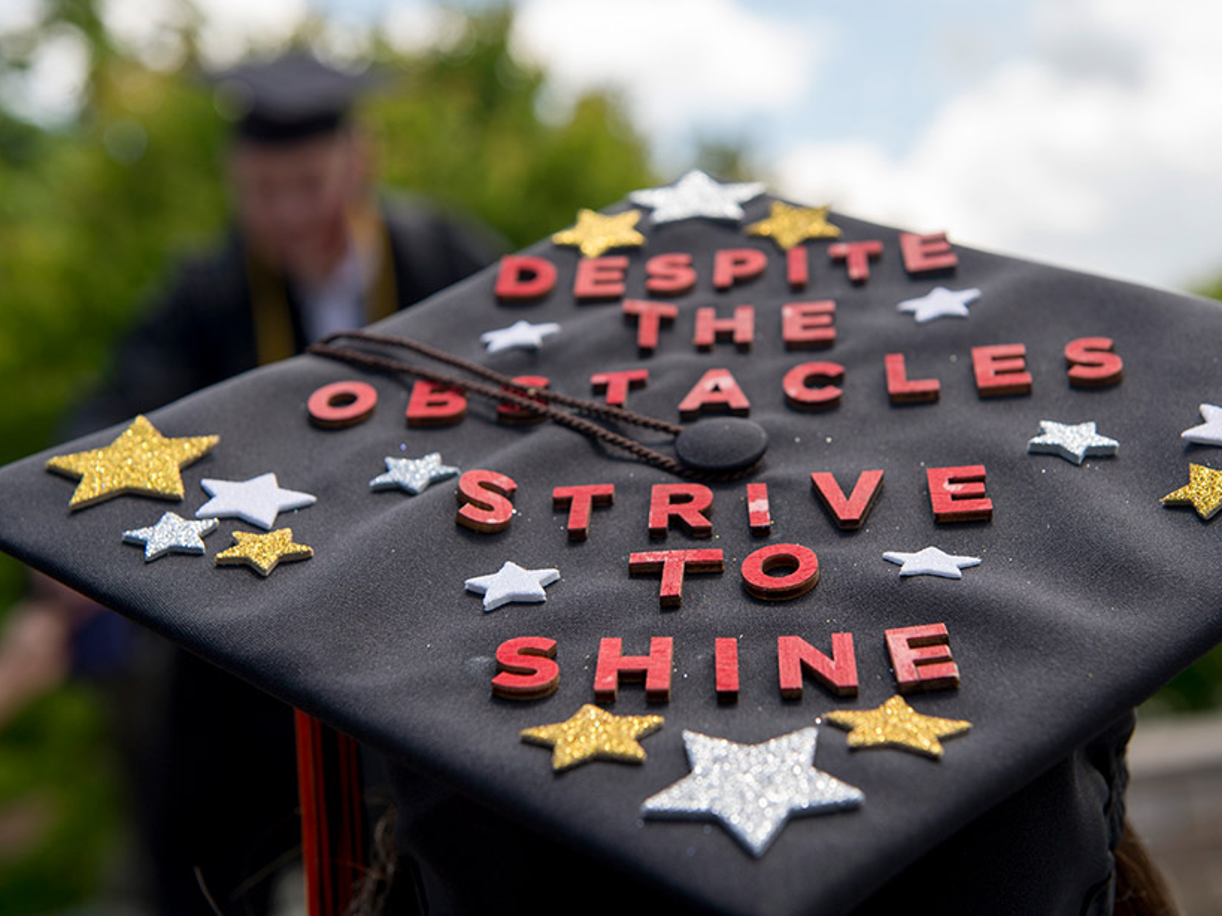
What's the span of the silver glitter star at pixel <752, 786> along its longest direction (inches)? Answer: 1.6 inches
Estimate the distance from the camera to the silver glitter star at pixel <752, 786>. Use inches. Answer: 12.2 inches
